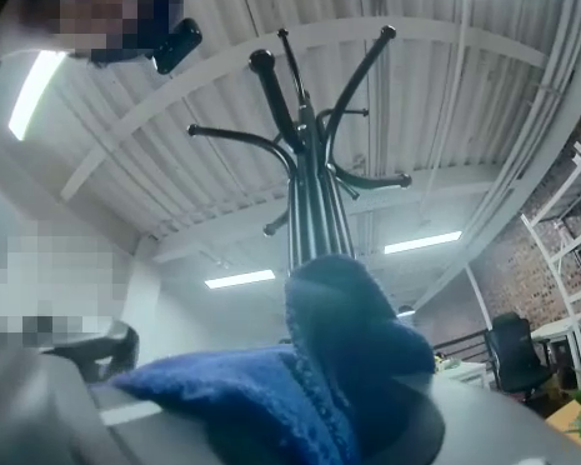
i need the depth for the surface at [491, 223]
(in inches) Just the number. 80.5
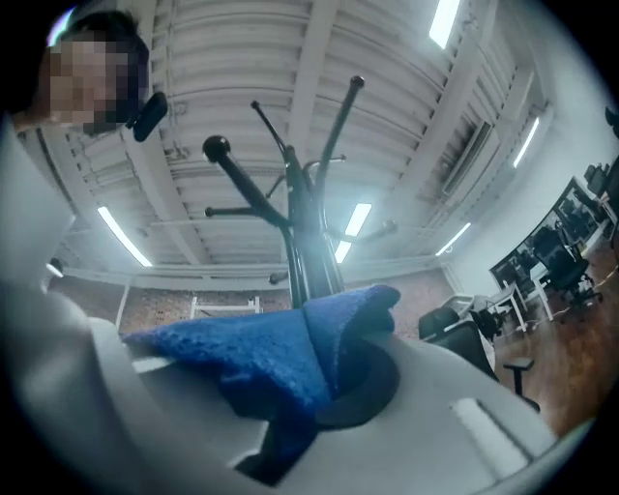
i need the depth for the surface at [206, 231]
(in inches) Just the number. 84.1
